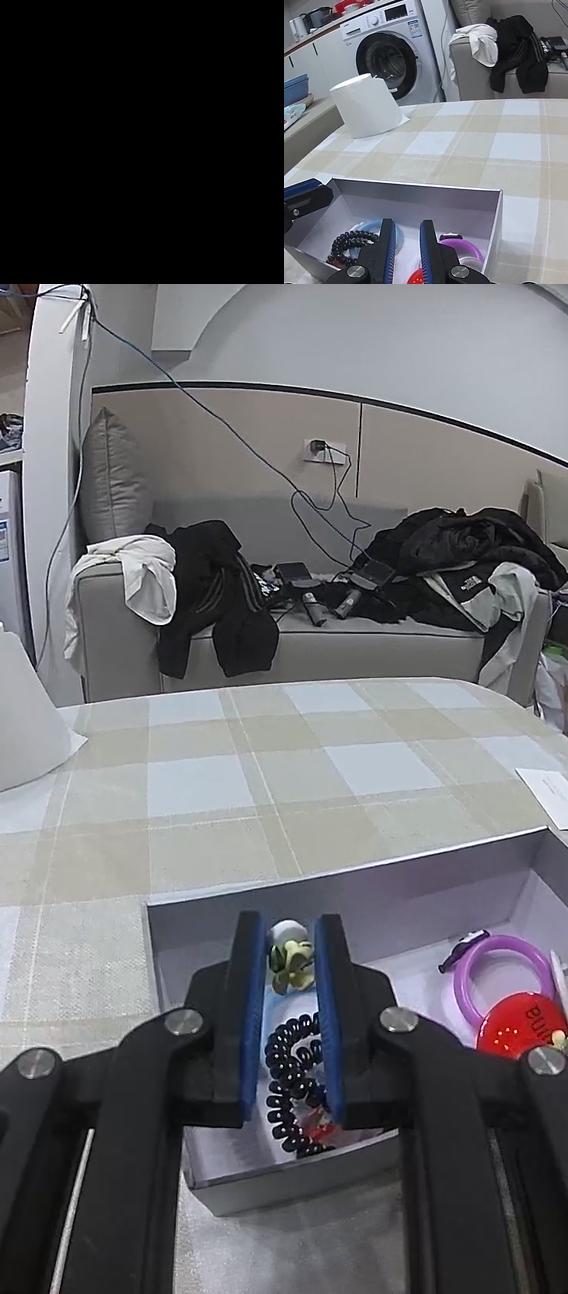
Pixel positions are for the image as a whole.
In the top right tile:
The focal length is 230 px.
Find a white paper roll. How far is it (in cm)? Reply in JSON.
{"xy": [369, 106], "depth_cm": 45.4}
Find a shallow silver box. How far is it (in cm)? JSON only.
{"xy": [419, 198], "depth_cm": 20.6}
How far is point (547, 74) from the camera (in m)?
0.84
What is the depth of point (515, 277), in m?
0.16
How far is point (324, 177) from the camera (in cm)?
38.6
